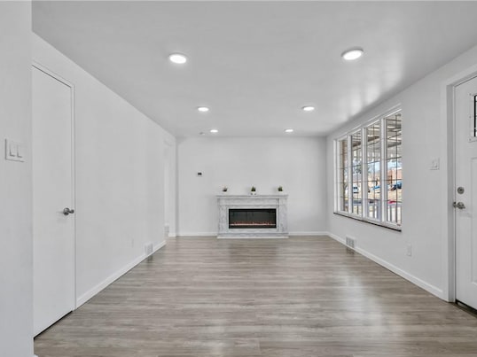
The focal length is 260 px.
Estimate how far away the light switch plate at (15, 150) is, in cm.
150.6
